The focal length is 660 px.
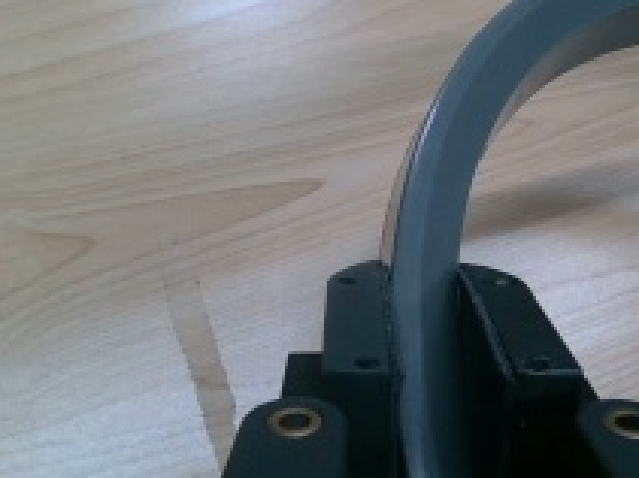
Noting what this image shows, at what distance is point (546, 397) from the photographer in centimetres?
7.2

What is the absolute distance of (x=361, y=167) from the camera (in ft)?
0.72

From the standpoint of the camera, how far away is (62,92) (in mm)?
219

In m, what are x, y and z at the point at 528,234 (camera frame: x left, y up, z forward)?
(-0.070, 0.001, 0.216)

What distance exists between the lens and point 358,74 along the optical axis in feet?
0.79

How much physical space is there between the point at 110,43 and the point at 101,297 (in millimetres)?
93

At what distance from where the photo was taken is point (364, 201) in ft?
0.70

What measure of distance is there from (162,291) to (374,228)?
6.8cm

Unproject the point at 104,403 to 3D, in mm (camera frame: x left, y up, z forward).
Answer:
(56, -44, 174)

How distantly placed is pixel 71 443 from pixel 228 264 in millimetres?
64

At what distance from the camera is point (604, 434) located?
0.07 m

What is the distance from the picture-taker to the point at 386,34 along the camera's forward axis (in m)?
0.25

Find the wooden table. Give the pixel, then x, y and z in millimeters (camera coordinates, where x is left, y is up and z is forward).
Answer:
(98,146), at (68, 28, 211)

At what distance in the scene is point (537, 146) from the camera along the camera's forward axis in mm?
235

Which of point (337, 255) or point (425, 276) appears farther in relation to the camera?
point (337, 255)

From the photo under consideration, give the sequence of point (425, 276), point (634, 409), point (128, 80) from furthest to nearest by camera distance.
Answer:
point (128, 80) > point (425, 276) > point (634, 409)

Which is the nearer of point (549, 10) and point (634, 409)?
point (634, 409)
